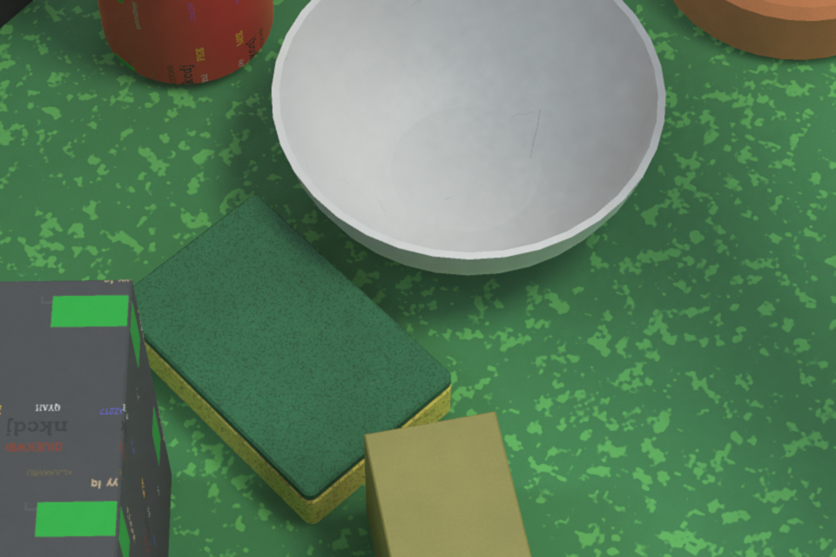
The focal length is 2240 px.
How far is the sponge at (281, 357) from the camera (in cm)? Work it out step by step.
Real size ≈ 7.8 cm
Edge pixels: (211, 428), (355, 284)
Size in the image = √((355 - 211)² + (428 - 284)²) = 204 px
Depth = focal length · real size / size in the image = 2240 · 7.8 / 204 = 85.6 cm
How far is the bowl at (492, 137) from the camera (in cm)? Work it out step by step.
Real size ≈ 14.7 cm
Edge pixels: (279, 137), (659, 137)
Size in the image = 659 - 279 = 380 px
Depth = focal length · real size / size in the image = 2240 · 14.7 / 380 = 86.7 cm
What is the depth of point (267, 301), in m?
0.86
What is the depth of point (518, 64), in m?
0.94
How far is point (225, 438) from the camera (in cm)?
85.7
